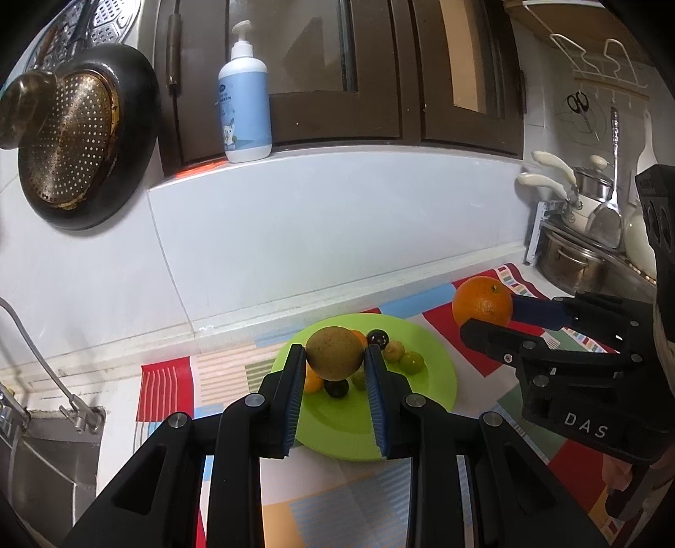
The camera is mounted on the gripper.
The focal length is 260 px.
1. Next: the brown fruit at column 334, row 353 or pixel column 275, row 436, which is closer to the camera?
Pixel column 275, row 436, it seems.
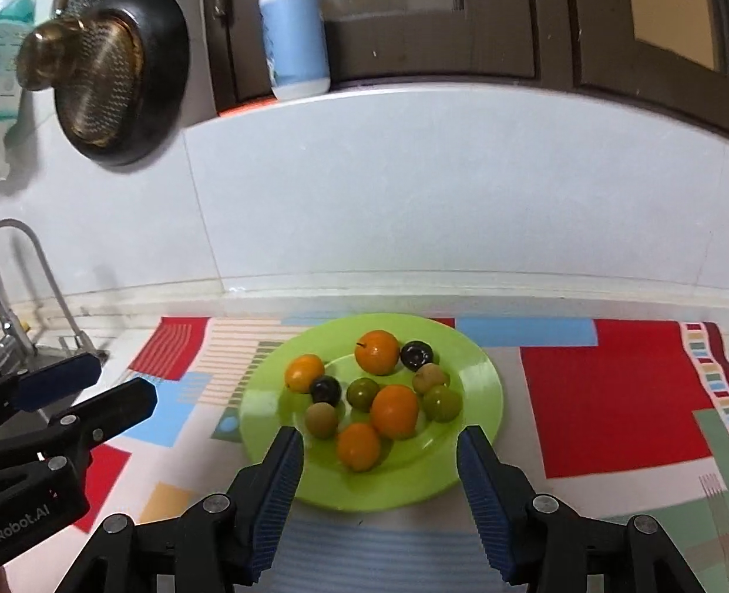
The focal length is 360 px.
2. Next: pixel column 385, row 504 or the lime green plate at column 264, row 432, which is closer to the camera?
Pixel column 385, row 504, it seems.
